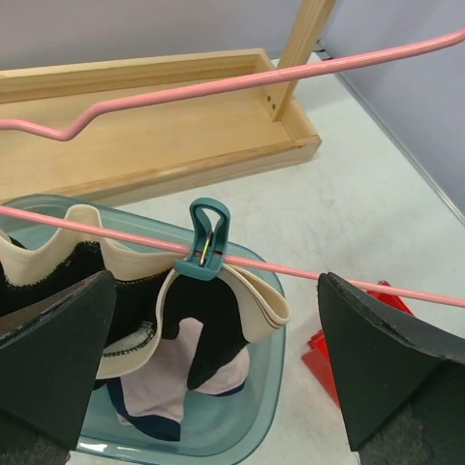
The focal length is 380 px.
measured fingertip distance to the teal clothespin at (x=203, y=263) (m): 0.019
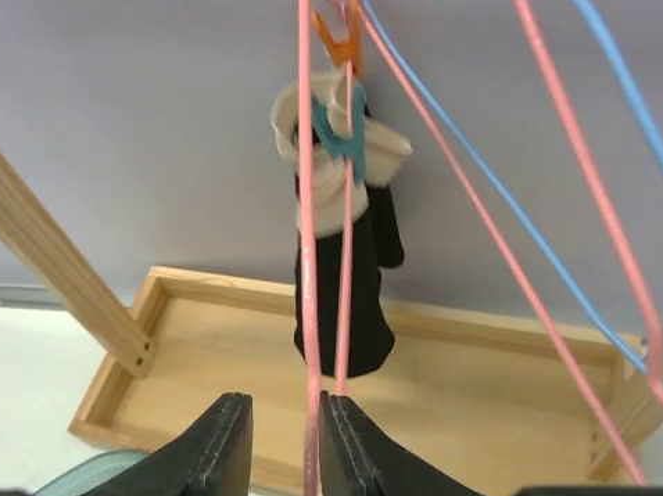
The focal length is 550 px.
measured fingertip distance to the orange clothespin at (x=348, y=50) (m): 0.326
